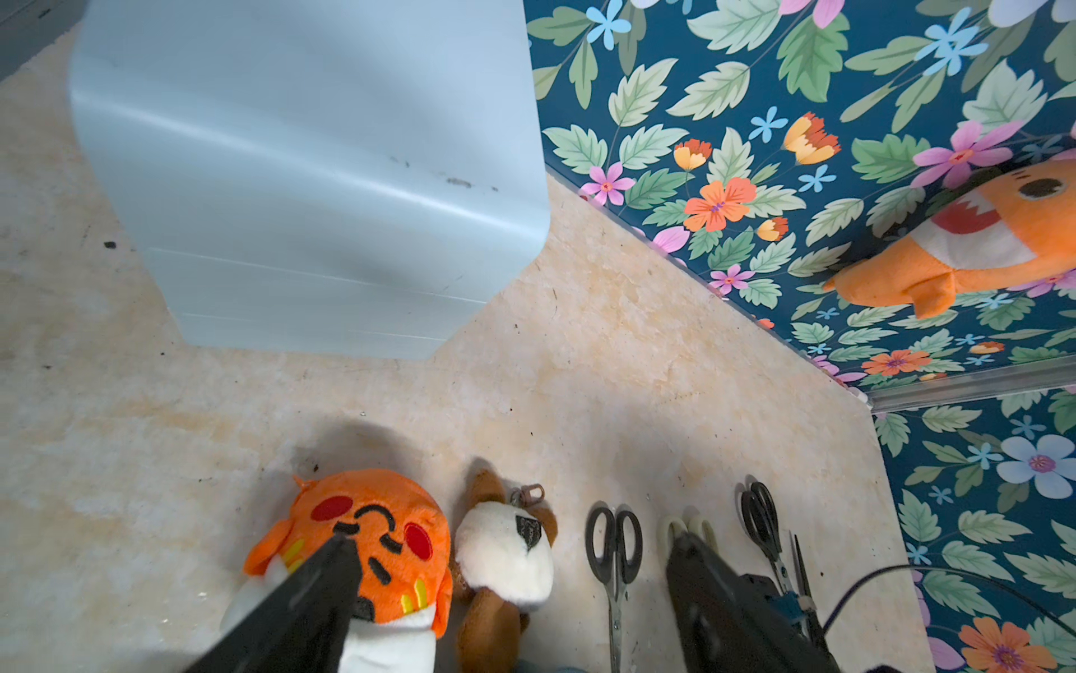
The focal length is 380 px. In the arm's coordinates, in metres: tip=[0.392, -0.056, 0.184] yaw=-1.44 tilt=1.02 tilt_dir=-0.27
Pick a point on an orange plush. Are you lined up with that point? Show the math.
Orange plush: at (371, 506)
Going straight down, the gripper lands at: (397, 540)
Error right in the picture ≈ -0.013 m
Error up in the picture ≈ 0.015 m
Picture right, in the arm's axes = (cos(yaw), sin(yaw)) = (cos(-1.44), sin(-1.44)) = (0.130, -0.991)
Picture up, in the arm's axes = (-sin(yaw), cos(yaw)) = (0.991, 0.130)
Move = error right × picture right + error up × picture up = -0.013 × (0.130, -0.991) + 0.015 × (0.991, 0.130) = (0.013, 0.015) m
Goal = tip + move = (0.392, -0.056) + (0.013, 0.015) = (0.405, -0.041) m
Length of the move = √(0.013² + 0.015²) = 0.01985 m
Lined up (within 0.02 m)? 0.01985 < 0.02, so yes
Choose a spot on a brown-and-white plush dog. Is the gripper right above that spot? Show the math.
Brown-and-white plush dog: at (502, 559)
Going straight down, the gripper lands at: (397, 540)
Error right in the picture ≈ 0.069 m
Error up in the picture ≈ -0.011 m
Picture right, in the arm's axes = (cos(yaw), sin(yaw)) = (cos(-1.44), sin(-1.44)) = (0.130, -0.991)
Picture up, in the arm's axes = (-sin(yaw), cos(yaw)) = (0.991, 0.130)
Move = error right × picture right + error up × picture up = 0.069 × (0.130, -0.991) + (-0.011) × (0.991, 0.130) = (-0.002, -0.070) m
Goal = tip + move = (0.392, -0.056) + (-0.002, -0.070) = (0.390, -0.126) m
Length of the move = √((-0.002)² + (-0.070)²) = 0.070 m
Lined up (within 0.02 m)? 0.070 ≥ 0.02, so no
